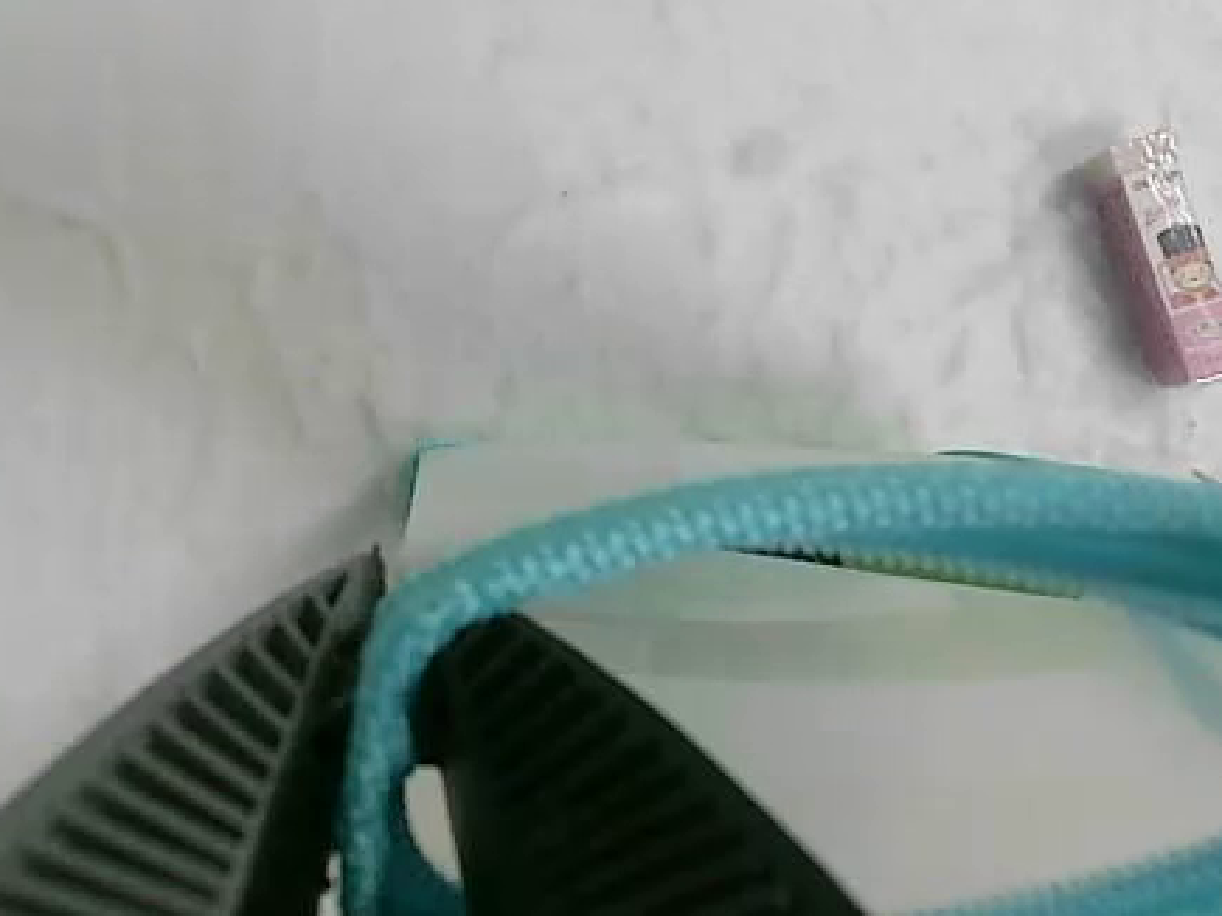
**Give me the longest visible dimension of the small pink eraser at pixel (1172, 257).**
Probably 5.8 cm.

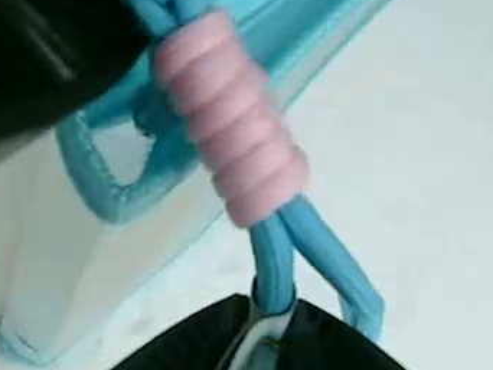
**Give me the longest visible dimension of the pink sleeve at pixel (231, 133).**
Probably 3.5 cm.

